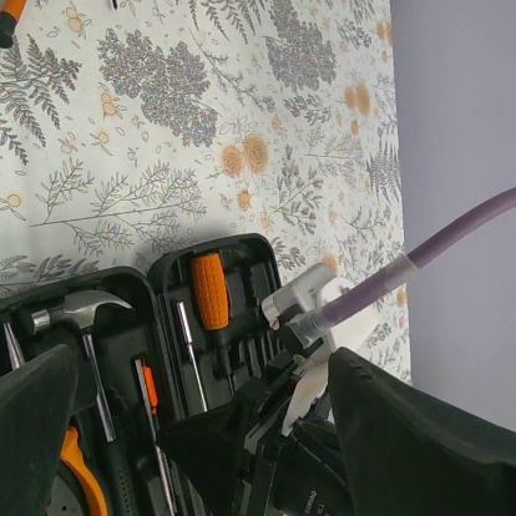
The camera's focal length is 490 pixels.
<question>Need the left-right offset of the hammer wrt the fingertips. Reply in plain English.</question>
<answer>8.2 cm left or so.</answer>
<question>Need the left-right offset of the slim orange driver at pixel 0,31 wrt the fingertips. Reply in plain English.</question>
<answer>12.4 cm left or so.</answer>
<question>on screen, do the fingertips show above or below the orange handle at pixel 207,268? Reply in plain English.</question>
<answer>In the photo, the fingertips are below the orange handle at pixel 207,268.</answer>
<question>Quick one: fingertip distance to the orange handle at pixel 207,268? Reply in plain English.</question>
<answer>Something like 24.7 cm.</answer>
